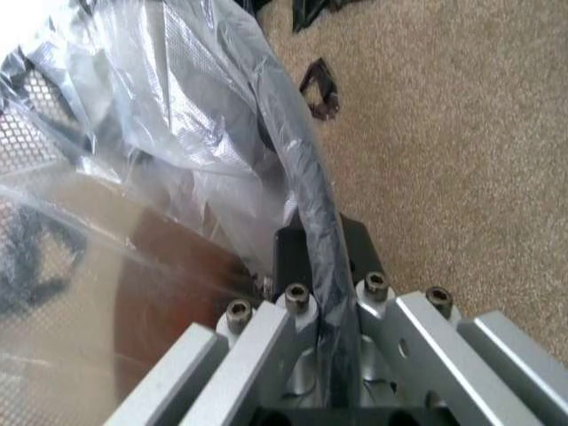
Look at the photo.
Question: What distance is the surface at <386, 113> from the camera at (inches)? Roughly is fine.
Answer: 13 in.

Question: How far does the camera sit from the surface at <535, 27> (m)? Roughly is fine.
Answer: 0.28 m.

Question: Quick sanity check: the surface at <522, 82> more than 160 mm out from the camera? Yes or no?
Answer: Yes.

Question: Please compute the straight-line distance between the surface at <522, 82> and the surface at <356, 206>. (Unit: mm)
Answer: 185 mm.

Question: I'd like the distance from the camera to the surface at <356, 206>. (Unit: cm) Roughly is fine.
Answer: 35 cm.

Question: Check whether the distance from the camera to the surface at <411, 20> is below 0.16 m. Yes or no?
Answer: No.

